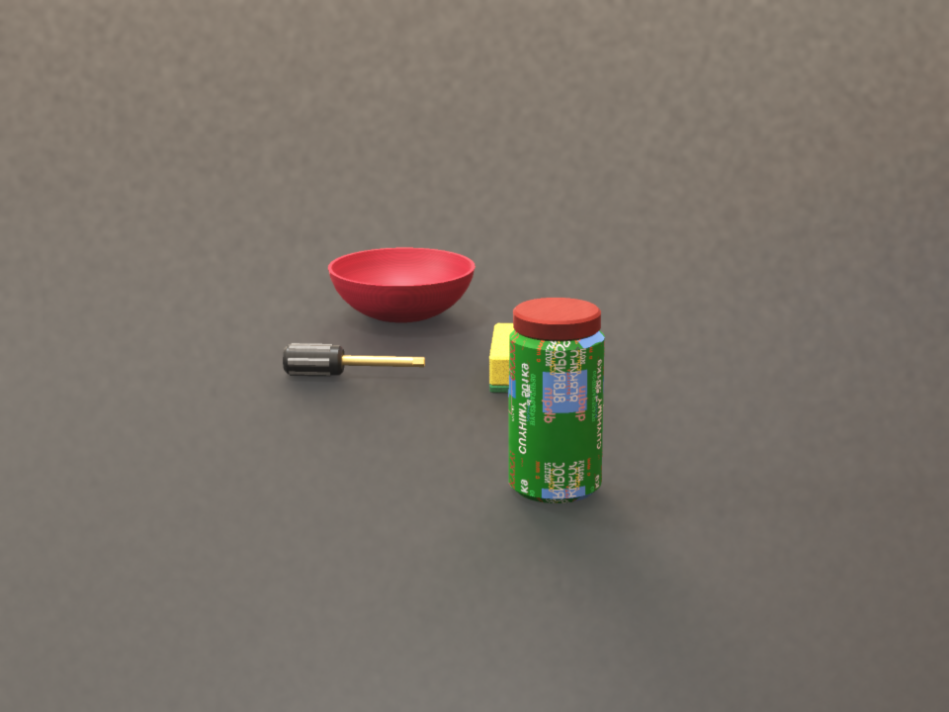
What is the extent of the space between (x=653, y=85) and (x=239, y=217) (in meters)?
1.06

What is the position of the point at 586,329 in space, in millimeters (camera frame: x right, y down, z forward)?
(78, -18, 1299)

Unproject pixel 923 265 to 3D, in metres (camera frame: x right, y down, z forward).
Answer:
(0.469, -0.094, 1.952)

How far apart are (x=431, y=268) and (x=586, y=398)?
1.794ft

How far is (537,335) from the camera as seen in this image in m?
1.30

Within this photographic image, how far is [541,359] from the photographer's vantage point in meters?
1.30

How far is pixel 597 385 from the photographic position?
1.32 metres

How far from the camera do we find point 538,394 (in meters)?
1.31

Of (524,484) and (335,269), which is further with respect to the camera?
(335,269)

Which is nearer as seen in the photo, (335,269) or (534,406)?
(534,406)

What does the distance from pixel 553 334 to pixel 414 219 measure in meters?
0.88

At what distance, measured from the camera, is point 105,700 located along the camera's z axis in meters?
1.06

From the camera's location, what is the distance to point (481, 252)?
200.7cm

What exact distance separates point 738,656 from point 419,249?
808 mm

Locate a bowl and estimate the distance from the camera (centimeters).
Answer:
(401, 272), 183.6 centimeters

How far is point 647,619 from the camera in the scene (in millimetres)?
1155

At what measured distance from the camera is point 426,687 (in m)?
1.07

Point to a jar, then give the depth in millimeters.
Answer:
(556, 400), 1304 millimeters
